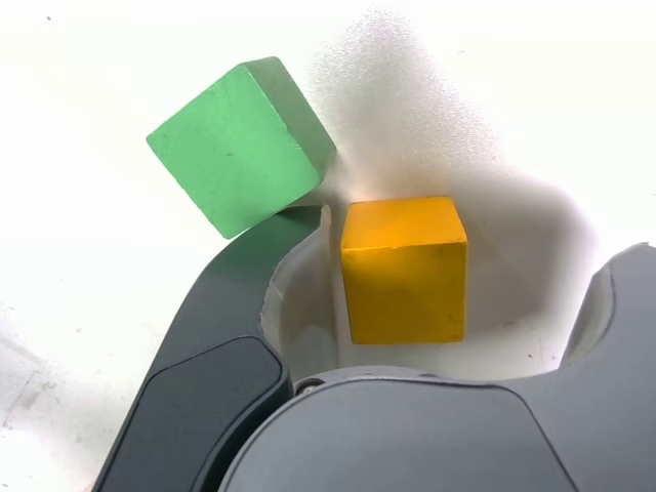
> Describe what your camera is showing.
My dark grey gripper is over a white surface, with a yellow-orange cube between its fingers and a green cube just beyond the left finger.
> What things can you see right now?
I can see a green cube, a yellow-orange cube, a white surface and my dark grey gripper.
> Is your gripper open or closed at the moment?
My gripper is open.
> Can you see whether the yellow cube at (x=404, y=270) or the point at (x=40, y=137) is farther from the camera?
The point at (x=40, y=137).
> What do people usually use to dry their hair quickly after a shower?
A hair dryer
